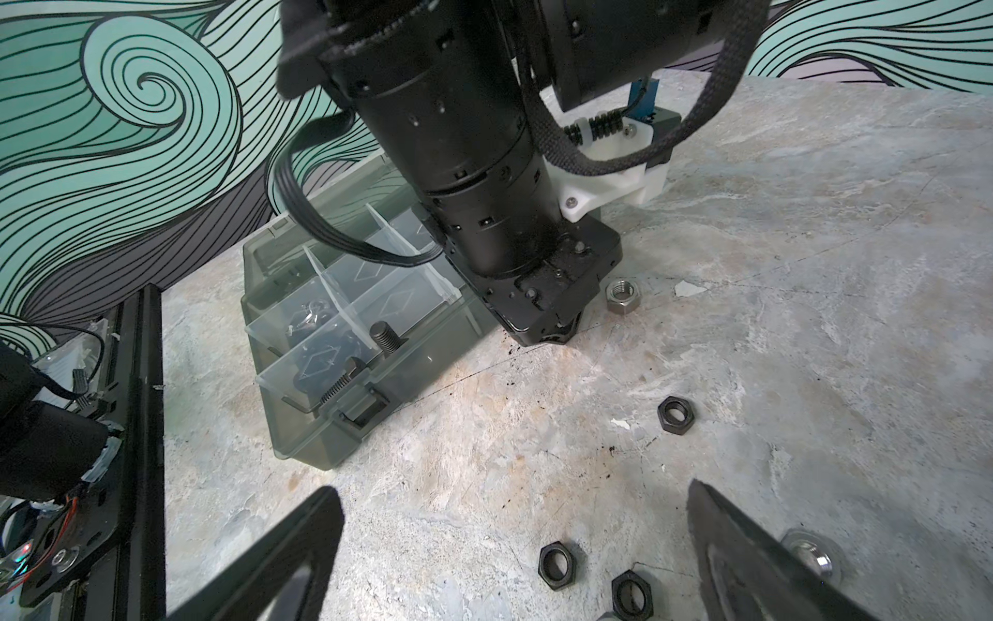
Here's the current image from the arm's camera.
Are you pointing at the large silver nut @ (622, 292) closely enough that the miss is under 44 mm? nope
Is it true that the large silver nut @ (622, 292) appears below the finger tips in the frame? nope
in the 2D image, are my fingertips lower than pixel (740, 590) nope
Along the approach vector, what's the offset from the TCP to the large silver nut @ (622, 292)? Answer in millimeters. 185 mm
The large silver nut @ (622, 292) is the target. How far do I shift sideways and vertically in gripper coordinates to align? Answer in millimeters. right: 90 mm, down: 27 mm
